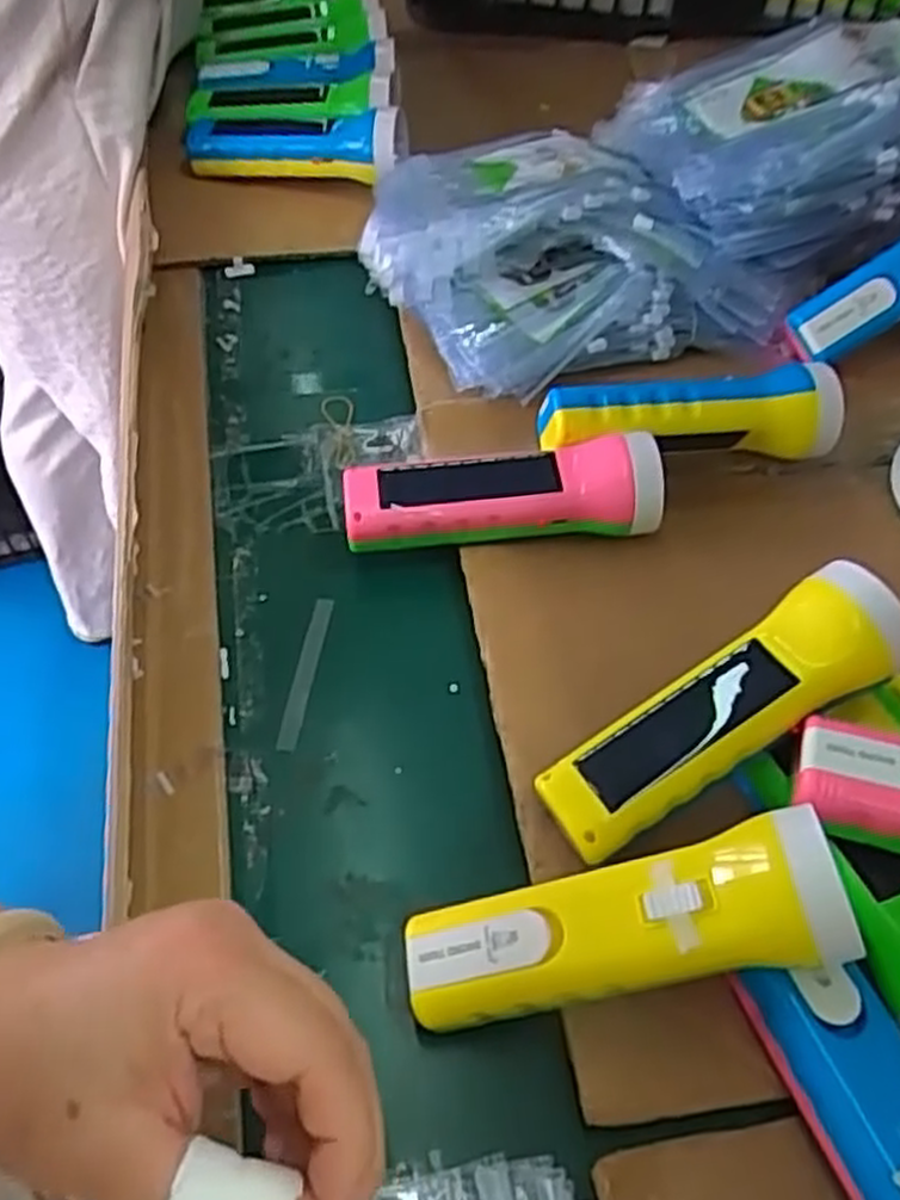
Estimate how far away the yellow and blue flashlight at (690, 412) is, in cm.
51.5
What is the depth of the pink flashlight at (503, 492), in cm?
49.3
